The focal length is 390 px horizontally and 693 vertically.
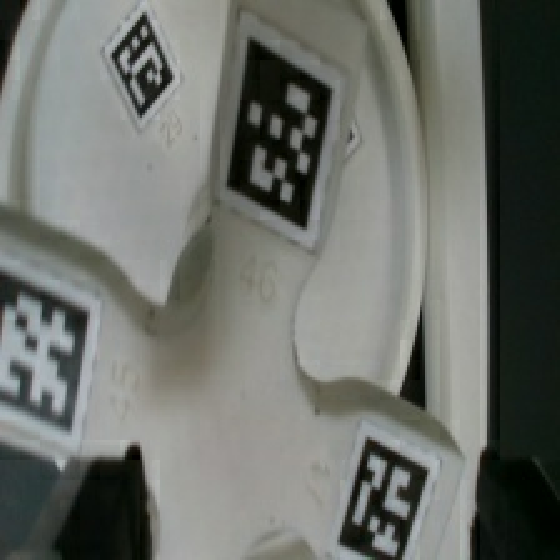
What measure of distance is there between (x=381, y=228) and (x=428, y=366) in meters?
0.053

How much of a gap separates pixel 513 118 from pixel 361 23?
165 mm

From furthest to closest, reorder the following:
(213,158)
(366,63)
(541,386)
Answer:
(541,386) → (366,63) → (213,158)

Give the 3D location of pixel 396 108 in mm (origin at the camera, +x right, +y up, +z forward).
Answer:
(55, 46, 193)

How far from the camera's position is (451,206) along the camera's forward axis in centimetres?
18.8

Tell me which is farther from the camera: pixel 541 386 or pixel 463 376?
pixel 541 386

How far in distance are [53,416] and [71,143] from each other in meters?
0.111

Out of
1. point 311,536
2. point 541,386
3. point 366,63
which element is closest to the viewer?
point 311,536

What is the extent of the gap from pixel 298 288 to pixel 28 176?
14.9 centimetres

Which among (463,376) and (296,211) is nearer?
(296,211)

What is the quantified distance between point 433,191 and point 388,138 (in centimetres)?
2.6

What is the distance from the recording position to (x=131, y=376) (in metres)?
0.095

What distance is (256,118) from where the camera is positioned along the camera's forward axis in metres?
0.089

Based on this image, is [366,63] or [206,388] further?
[366,63]

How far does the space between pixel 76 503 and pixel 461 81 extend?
6.83 inches

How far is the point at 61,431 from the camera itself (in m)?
0.095

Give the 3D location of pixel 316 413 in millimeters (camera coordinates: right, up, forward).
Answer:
(8, -20, 103)

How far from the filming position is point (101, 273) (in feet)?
0.302

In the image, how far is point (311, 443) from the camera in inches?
4.11

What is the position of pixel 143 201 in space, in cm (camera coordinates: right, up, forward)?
(-6.8, 2.0, 19.1)

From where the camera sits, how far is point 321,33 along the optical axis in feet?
0.290

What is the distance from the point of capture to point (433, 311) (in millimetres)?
207

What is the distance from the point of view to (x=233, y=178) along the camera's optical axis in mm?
90
